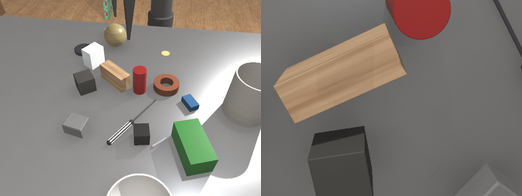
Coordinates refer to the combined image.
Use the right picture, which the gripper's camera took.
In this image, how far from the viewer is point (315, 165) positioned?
24.3 cm

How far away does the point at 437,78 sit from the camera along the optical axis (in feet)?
0.883

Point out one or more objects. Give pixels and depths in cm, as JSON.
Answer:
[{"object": "block", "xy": [340, 74], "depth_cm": 21.9}, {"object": "cube", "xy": [341, 167], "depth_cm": 24.5}, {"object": "cylinder", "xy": [418, 7], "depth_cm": 18.6}]

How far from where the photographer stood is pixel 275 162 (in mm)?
285

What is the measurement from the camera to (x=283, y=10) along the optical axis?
0.789ft

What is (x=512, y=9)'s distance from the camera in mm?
255

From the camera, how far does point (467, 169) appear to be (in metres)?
0.301
